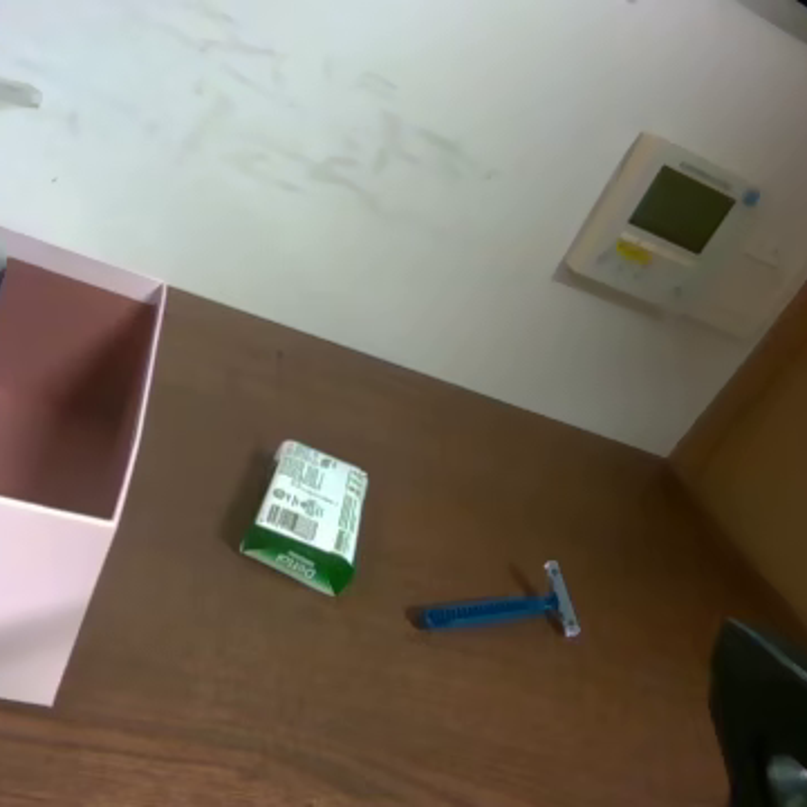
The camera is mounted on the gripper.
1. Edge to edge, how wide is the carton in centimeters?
5.3 centimeters
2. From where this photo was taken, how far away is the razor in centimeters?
41.2 centimeters
